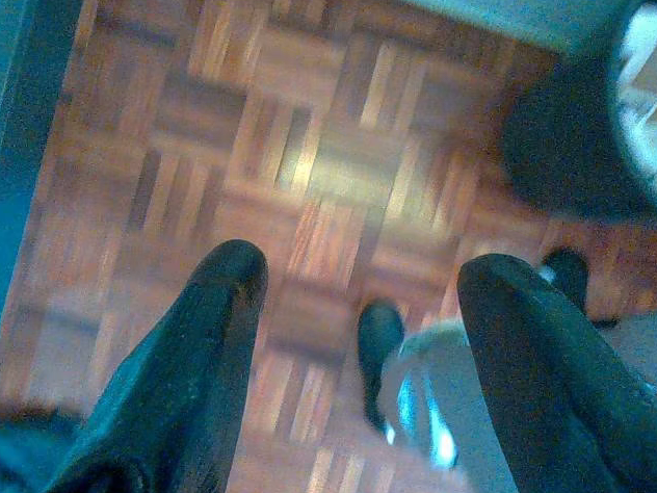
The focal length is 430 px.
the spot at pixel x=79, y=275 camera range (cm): 67
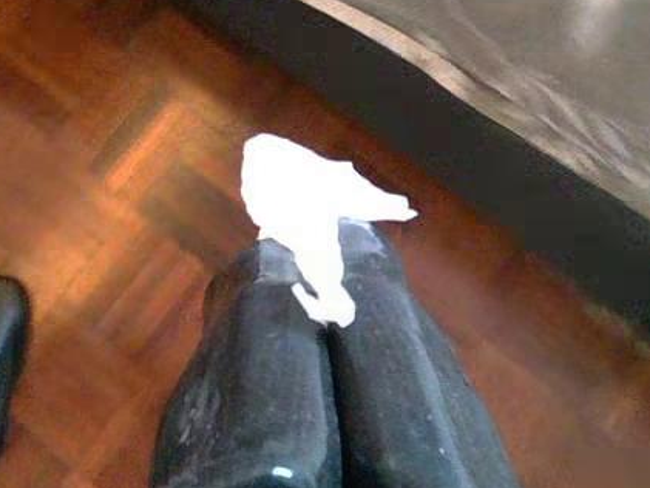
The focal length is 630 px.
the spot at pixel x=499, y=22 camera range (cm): 37
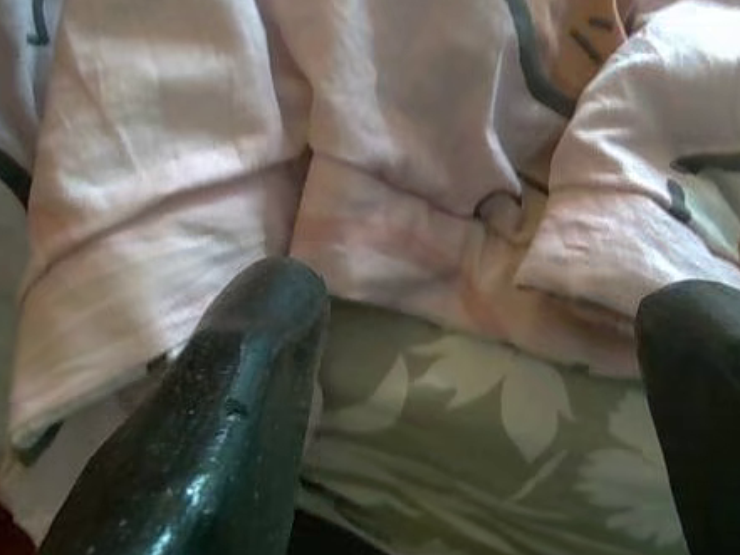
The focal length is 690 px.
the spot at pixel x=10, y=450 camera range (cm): 22
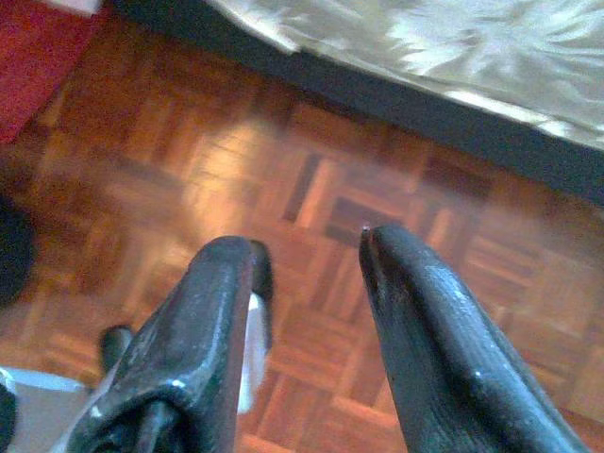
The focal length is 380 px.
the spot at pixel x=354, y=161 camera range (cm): 68
